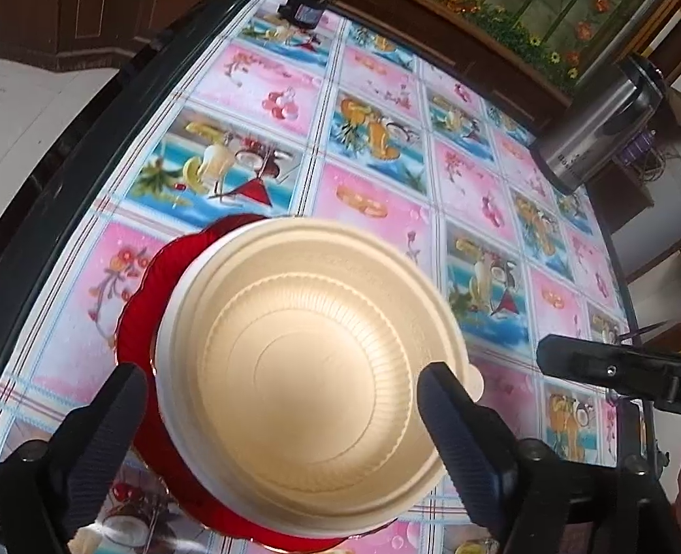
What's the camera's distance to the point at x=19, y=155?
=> 36.5 in.
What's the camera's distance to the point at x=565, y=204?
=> 26.2 in.
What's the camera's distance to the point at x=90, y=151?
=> 10.4 in.
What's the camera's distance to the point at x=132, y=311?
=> 7.3 in.
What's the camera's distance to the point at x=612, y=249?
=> 27.9 in.
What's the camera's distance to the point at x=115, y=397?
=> 3.3 in.
